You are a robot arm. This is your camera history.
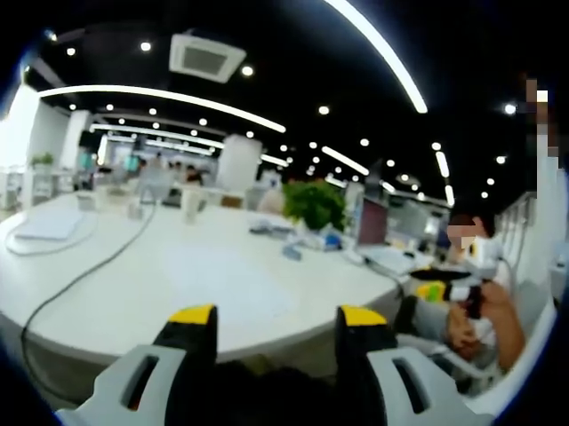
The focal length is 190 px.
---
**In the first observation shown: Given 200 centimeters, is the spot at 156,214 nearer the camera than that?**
yep

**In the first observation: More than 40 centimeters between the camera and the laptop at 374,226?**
yep

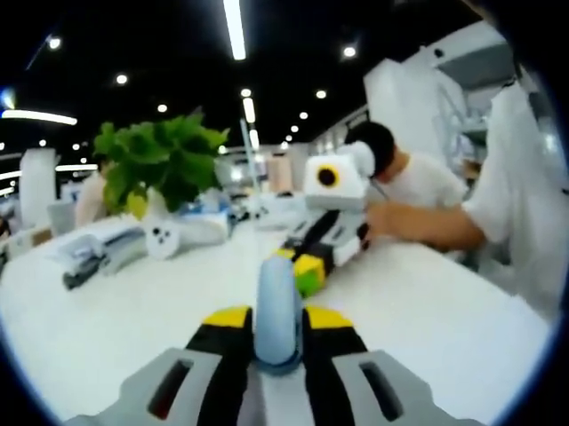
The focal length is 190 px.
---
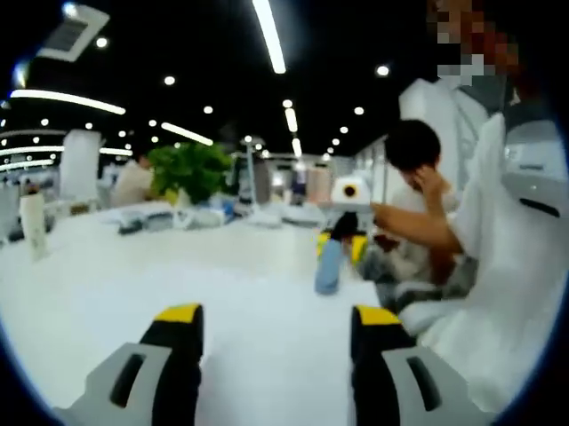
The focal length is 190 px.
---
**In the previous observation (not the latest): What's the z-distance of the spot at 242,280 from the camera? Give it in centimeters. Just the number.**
20.0

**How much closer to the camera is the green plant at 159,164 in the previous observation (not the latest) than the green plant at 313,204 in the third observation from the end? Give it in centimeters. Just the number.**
51.5

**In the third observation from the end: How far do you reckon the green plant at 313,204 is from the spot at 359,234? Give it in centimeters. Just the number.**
24.3

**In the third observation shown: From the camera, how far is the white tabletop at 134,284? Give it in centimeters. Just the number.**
18.4

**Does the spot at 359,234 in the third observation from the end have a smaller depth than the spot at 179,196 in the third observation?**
nope

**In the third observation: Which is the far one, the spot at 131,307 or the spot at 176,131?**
spot at 176,131

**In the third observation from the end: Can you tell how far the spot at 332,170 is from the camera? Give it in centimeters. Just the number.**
567.7

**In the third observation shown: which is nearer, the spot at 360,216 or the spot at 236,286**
spot at 236,286

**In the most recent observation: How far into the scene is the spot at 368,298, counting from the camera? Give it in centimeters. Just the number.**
20.2

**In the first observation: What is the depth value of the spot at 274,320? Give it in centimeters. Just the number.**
26.6

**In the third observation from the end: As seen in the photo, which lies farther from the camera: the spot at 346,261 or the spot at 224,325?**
spot at 346,261

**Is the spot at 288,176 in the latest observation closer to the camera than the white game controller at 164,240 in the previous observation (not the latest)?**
nope

